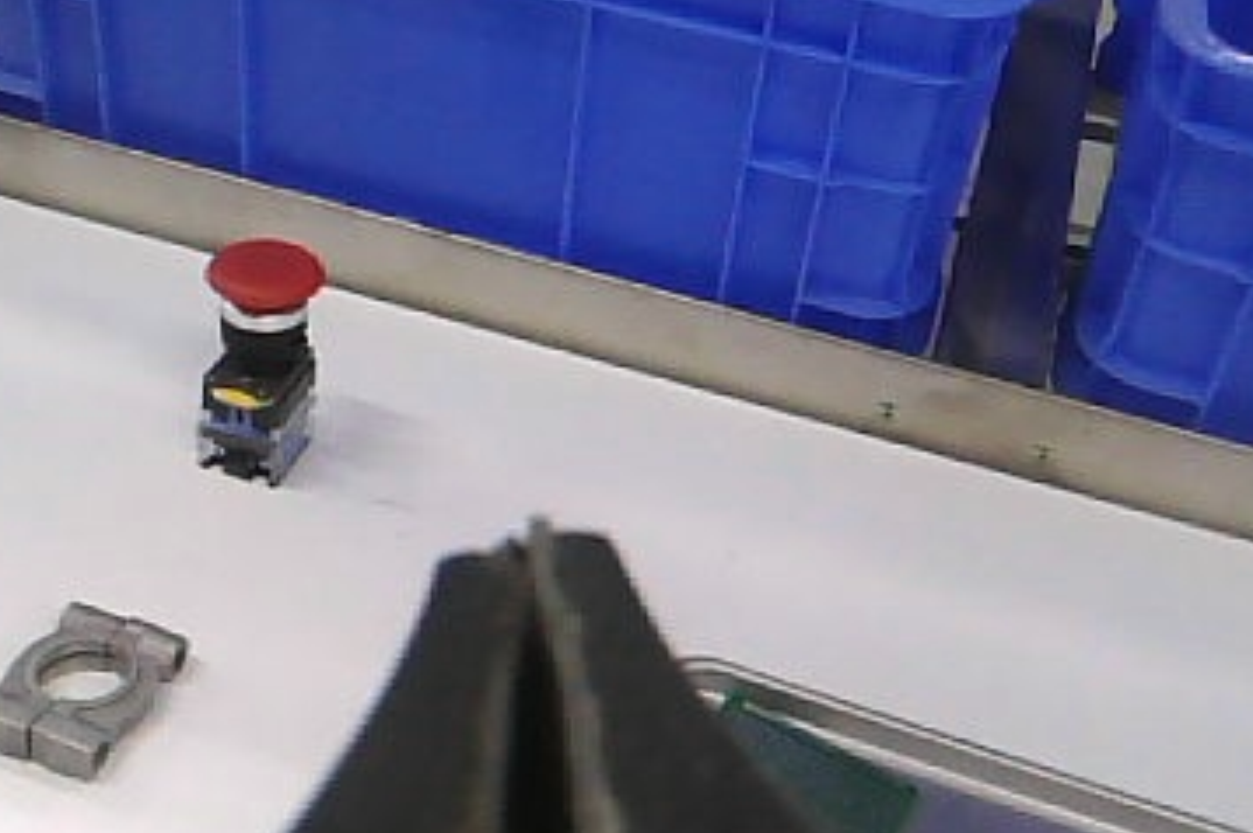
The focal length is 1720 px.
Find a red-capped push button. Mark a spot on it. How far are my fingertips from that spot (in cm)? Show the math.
Where the fingertips would meet: pixel (542, 674), depth ≈ 11.7 cm
Red-capped push button: pixel (264, 274), depth ≈ 56.0 cm
Forward = object depth − fingertip depth = 56.0 − 11.7 = 44.3 cm
Right of the fingertips ≈ -7.9 cm
Down from the fingertips ≈ -0.8 cm
Straight-line distance = √(forward² + right² + down²) = √(44.3² + (-7.9)² + (-0.8)²) = 45.0 cm
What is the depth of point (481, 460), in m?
0.61
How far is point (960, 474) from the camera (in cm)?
63.2
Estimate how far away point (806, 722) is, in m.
0.51
